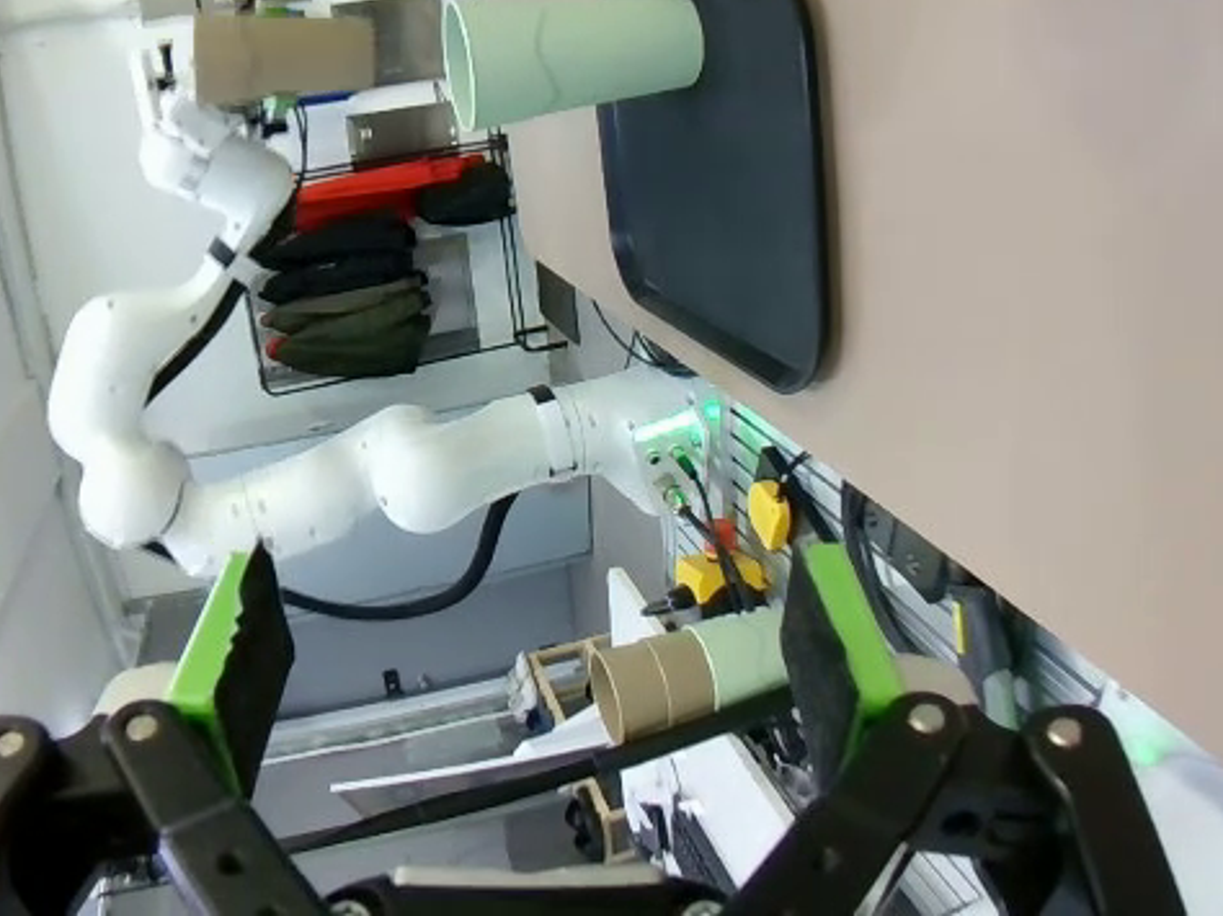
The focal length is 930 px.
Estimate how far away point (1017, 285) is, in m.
0.343
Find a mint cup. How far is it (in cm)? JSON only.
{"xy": [530, 58], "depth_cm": 54.5}
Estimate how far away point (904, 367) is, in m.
0.437
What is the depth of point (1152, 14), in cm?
24.5
